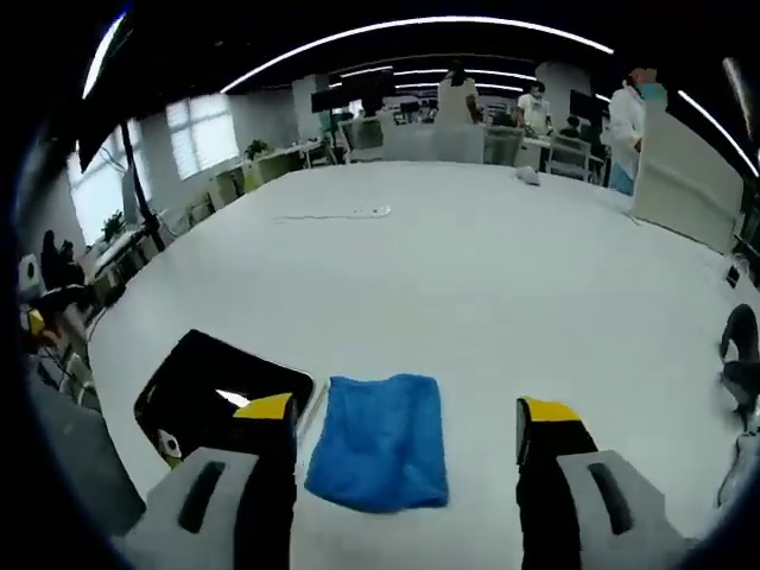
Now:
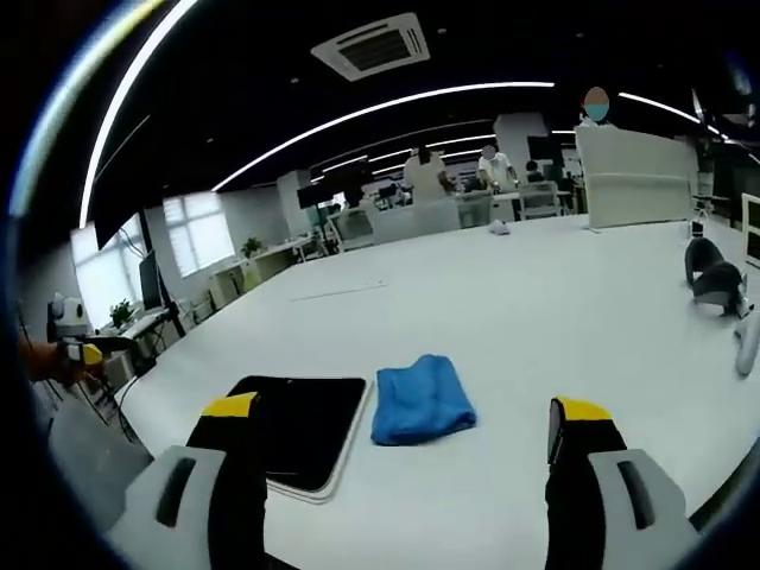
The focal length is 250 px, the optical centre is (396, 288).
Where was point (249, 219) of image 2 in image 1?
[258, 120]
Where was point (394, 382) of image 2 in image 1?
[348, 408]
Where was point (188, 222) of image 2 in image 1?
[192, 125]
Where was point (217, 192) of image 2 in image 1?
[226, 94]
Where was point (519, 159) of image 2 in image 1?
[558, 110]
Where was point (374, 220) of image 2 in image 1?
[388, 133]
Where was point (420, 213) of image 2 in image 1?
[440, 135]
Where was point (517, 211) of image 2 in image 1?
[543, 161]
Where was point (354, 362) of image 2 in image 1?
[310, 341]
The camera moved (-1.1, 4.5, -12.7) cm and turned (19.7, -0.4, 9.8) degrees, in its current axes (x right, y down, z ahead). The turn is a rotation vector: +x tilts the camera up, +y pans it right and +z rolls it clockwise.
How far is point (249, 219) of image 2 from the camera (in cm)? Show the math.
Same point in image 1: (258, 120)
Lens distortion: too large to triangulate
Depth by eye ≈ 525.2 cm
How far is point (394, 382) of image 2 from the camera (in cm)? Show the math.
Same point in image 1: (348, 408)
Lens distortion: too large to triangulate
Depth by eye ≈ 25.5 cm
